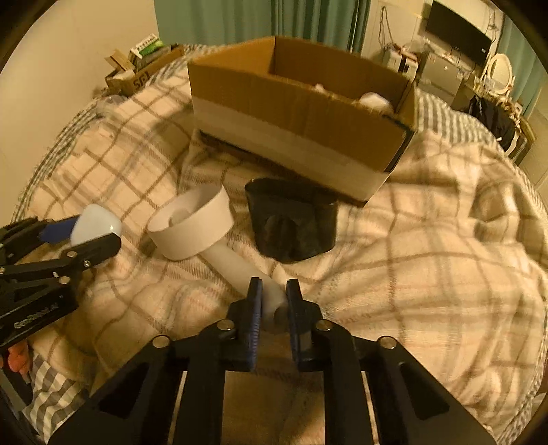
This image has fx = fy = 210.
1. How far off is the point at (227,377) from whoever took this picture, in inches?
roughly 3.5 inches
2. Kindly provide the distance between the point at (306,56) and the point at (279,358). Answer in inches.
roughly 14.0 inches
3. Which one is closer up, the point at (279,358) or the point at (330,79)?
the point at (279,358)
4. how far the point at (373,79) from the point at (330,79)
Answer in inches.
roughly 2.6 inches
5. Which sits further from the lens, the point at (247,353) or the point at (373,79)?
the point at (373,79)
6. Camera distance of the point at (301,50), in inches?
roughly 9.0 inches
